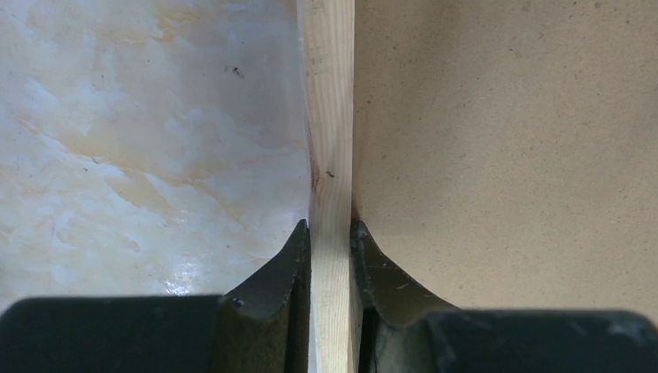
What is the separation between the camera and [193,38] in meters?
0.123

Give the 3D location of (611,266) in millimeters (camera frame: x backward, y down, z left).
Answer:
(-161, 34, -120)

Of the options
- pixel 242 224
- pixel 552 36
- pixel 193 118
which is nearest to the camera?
pixel 552 36

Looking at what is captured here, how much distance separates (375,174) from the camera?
0.472ft

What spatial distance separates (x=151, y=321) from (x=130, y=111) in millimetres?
124

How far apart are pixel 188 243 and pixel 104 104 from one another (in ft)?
0.221

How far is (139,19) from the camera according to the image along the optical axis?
120 millimetres

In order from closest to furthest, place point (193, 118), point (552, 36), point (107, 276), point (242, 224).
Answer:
point (552, 36) < point (193, 118) < point (242, 224) < point (107, 276)

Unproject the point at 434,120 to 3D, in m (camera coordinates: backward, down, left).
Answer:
(-0.131, -0.023, -0.036)

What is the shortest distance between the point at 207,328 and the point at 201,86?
0.114 m

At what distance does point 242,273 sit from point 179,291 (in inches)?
1.39

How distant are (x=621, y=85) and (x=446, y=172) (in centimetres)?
6.2

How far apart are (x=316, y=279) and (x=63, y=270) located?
0.402 feet

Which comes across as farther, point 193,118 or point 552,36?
point 193,118

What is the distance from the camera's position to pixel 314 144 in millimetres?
140

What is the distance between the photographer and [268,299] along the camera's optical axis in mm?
77

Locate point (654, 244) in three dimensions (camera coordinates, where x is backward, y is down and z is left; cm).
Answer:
(-15.4, 2.4, -13.3)

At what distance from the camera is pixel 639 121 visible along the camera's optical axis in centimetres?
12.8

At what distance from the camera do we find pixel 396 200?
149 millimetres

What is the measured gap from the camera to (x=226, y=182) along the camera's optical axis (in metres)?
0.153

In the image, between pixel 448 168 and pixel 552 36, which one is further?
pixel 448 168

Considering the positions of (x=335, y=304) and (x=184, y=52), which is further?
(x=335, y=304)

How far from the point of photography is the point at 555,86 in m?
0.122
